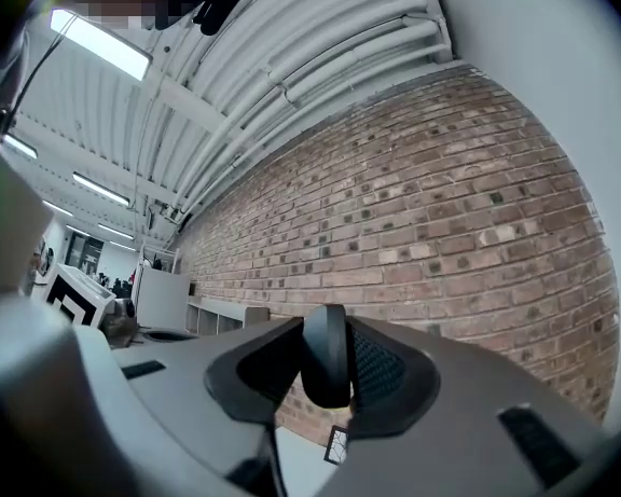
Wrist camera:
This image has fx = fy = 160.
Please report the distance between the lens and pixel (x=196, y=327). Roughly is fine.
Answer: 108 centimetres
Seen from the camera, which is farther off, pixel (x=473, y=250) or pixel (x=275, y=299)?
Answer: Pixel (x=275, y=299)
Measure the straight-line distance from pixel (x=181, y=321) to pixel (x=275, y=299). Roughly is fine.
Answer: 134 centimetres
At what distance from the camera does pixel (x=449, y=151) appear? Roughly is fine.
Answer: 43 centimetres
